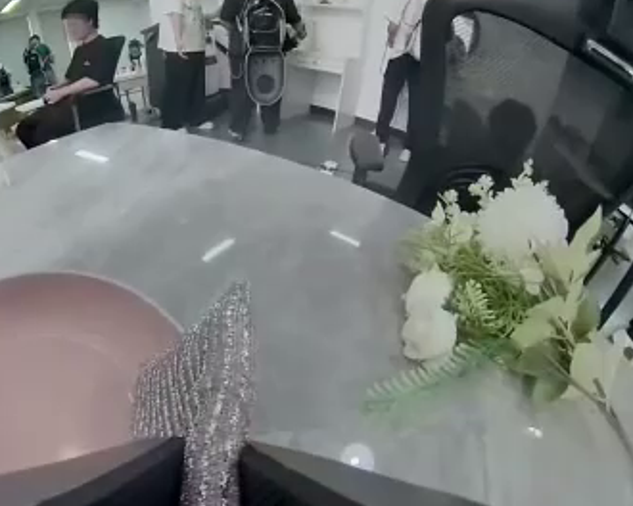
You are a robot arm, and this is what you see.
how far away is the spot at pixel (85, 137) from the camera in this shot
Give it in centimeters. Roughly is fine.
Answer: ~45 cm
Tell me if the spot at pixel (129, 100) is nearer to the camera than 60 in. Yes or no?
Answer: No
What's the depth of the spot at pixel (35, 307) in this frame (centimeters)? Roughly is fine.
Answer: ~13 cm
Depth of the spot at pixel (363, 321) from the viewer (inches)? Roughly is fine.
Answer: ~9 in
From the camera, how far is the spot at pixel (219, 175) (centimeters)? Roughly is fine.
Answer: ~36 cm
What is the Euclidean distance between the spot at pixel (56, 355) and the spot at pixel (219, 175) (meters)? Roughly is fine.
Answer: ~0.29 m
